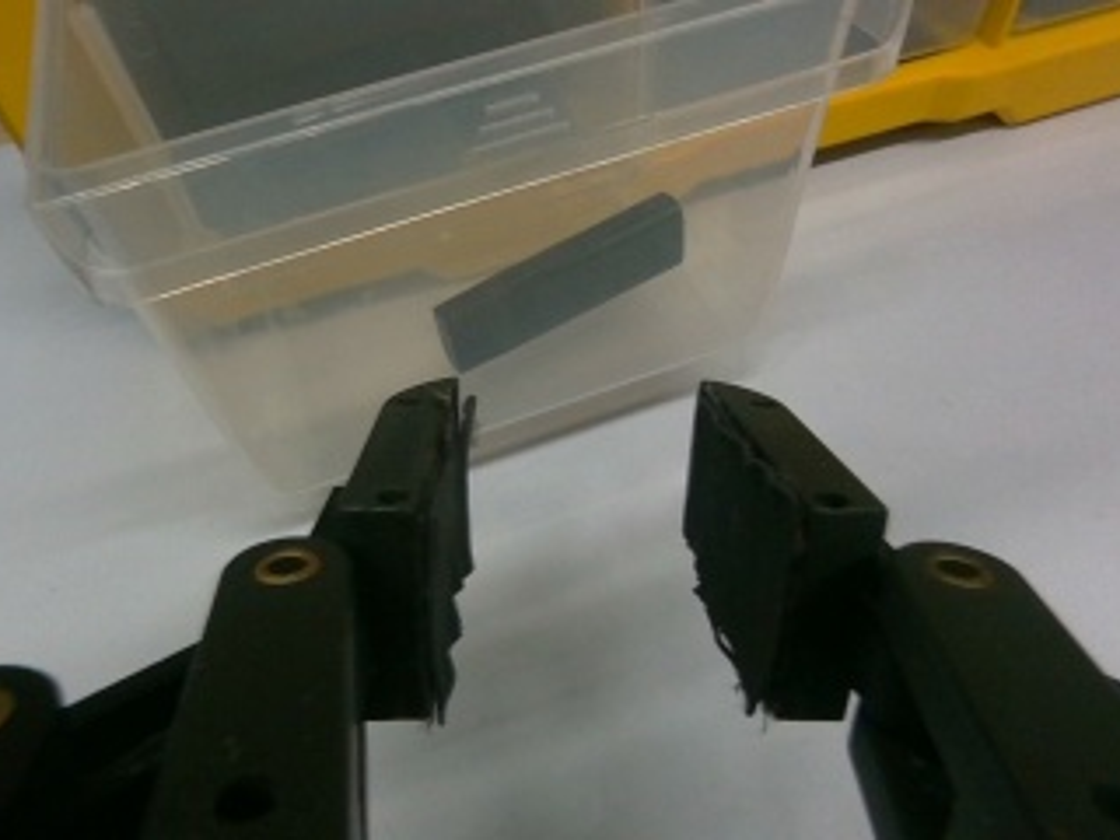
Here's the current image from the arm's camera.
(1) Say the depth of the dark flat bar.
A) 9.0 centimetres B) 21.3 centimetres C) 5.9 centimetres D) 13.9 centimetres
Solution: D) 13.9 centimetres
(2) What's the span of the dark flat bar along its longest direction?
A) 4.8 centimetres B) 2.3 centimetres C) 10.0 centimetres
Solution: A) 4.8 centimetres
